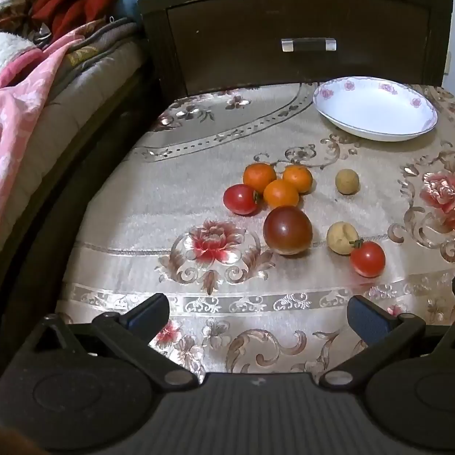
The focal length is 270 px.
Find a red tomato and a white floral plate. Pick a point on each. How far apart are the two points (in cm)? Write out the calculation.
Red tomato: pixel (240, 199), depth ≈ 25.1 cm
White floral plate: pixel (368, 107), depth ≈ 35.7 cm
Gap across the image ≈ 24.4 cm
Depth gap = 35.7 - 25.1 = 10.6 cm
Straight-line distance = √(gap across the image² + depth gap²) = √(24.4² + 10.6²) = 26.6 cm
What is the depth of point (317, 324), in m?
0.193
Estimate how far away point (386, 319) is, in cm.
9.7
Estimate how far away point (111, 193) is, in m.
0.289
